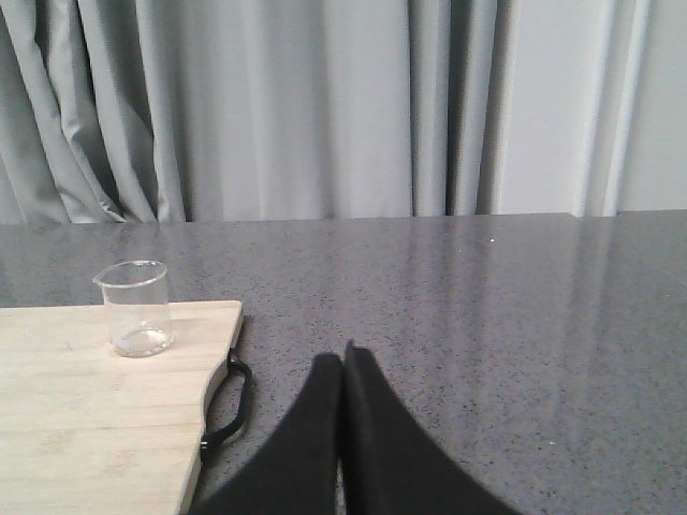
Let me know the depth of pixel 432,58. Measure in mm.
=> 728
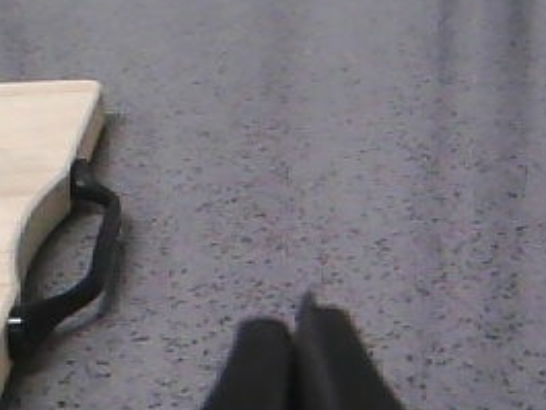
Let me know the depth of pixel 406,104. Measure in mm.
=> 461
